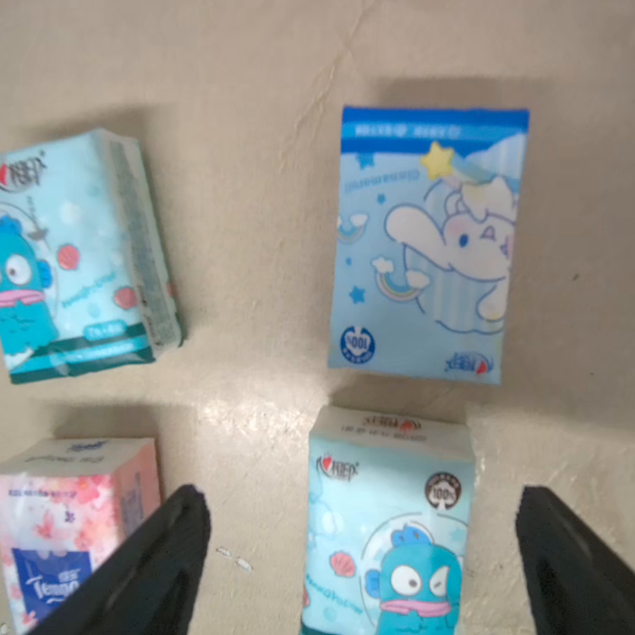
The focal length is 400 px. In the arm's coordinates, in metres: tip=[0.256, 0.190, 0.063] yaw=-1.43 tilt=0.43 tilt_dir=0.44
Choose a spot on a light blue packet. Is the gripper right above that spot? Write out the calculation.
Light blue packet: at (426, 240)
Where the gripper would land: (377, 454)
Gap right in the image: about 0.014 m
Gap up in the image: about 0.062 m
Image right, in the arm's axes = (cos(yaw), sin(yaw)) = (cos(-1.43), sin(-1.43)) = (0.140, -0.990)
Image up, in the arm's axes = (-sin(yaw), cos(yaw)) = (0.990, 0.140)
Move = gap right * image right + gap up * image up = 0.014 * (0.140, -0.990) + 0.062 * (0.990, 0.140) = (0.063, -0.005) m
New position = tip + move = (0.256, 0.190) + (0.063, -0.005) = (0.319, 0.185) m
Length of the move = sqrt(0.063^2 + (-0.005)^2) = 0.063 m
Lined up (within 0.02 m)? 0.063 >= 0.02, so no
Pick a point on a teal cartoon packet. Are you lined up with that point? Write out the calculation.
Teal cartoon packet: at (388, 525)
Where the gripper would land: (377, 454)
Gap right in the image: about 0.004 m
Gap up in the image: about -0.021 m
Image right, in the arm's axes = (cos(yaw), sin(yaw)) = (cos(-1.43), sin(-1.43)) = (0.140, -0.990)
Image up, in the arm's axes = (-sin(yaw), cos(yaw)) = (0.990, 0.140)
Move = gap right * image right + gap up * image up = 0.004 * (0.140, -0.990) + (-0.021) * (0.990, 0.140) = (-0.020, -0.007) m
New position = tip + move = (0.256, 0.190) + (-0.020, -0.007) = (0.236, 0.183) m
Length of the move = sqrt((-0.020)^2 + (-0.007)^2) = 0.021 m
Lined up (within 0.02 m)? 0.021 >= 0.02, so no
